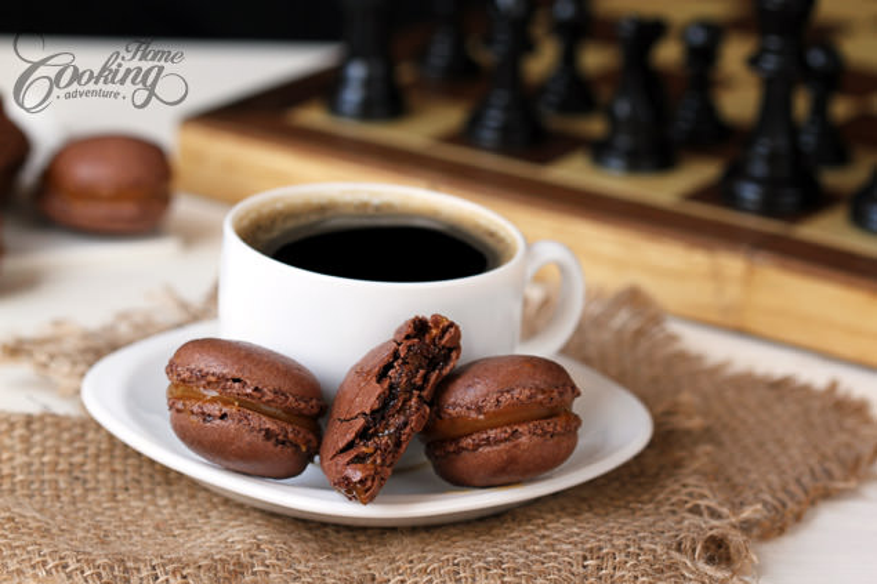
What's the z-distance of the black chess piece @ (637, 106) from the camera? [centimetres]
67.6 centimetres

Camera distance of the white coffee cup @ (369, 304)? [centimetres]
44.6 centimetres

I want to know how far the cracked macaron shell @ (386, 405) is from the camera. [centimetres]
42.8 centimetres

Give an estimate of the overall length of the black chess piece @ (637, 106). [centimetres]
5.4 centimetres

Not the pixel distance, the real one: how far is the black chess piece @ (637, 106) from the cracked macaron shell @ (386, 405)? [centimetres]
27.7 centimetres

